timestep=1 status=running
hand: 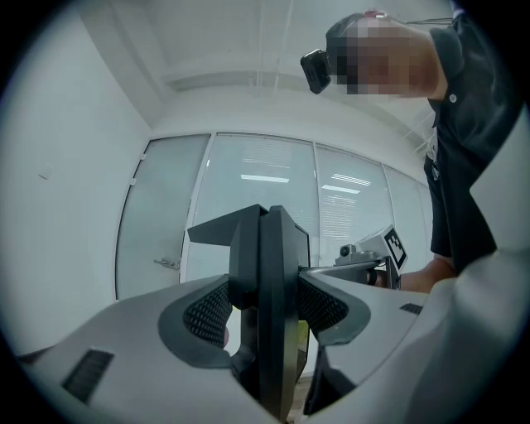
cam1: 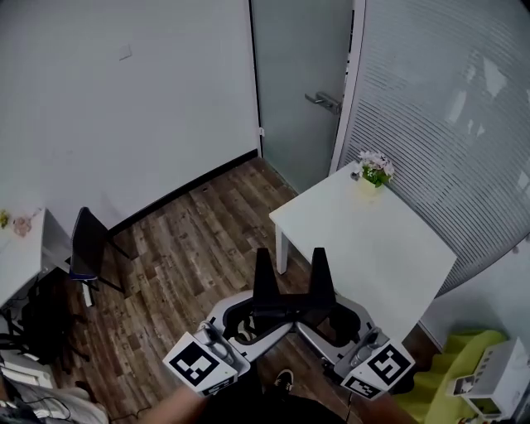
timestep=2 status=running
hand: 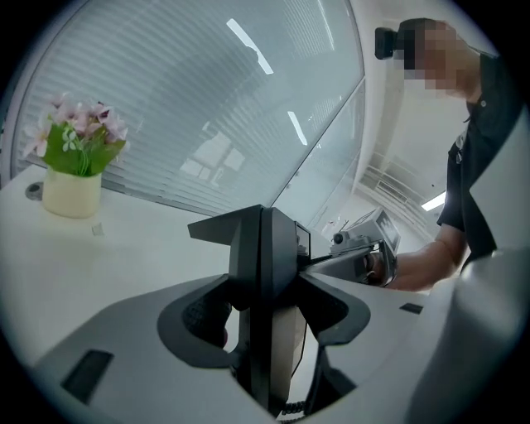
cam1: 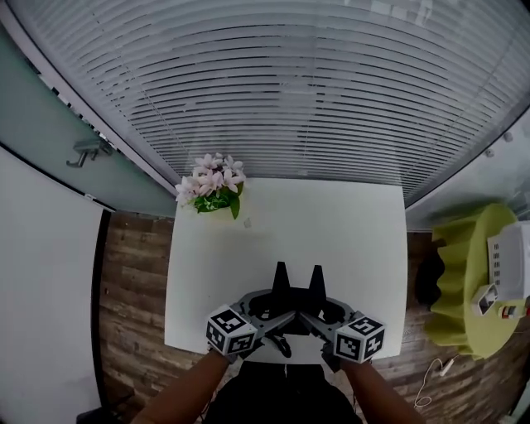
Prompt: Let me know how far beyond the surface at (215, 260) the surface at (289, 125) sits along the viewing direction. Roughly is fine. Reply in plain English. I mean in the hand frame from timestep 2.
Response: Estimated 0.11 m.

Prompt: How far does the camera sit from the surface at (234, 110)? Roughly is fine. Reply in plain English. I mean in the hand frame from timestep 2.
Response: That's 0.34 m.

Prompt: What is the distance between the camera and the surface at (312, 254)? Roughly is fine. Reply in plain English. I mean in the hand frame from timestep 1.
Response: Roughly 1.00 m from the viewpoint.

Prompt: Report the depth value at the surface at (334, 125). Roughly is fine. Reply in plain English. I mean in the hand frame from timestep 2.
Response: Close to 0.77 m.

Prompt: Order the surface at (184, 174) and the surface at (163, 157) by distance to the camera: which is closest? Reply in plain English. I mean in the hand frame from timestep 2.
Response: It's the surface at (163, 157).

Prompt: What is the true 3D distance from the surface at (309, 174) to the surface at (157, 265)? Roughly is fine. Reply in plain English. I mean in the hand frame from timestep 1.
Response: Approximately 1.66 m.

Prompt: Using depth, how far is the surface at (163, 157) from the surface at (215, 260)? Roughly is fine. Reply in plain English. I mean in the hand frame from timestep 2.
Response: 0.38 m

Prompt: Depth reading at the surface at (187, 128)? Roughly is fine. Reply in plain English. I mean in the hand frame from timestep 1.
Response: Roughly 1.19 m from the viewpoint.

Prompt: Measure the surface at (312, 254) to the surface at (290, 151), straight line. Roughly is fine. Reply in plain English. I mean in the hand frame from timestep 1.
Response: Just about 1.04 m.

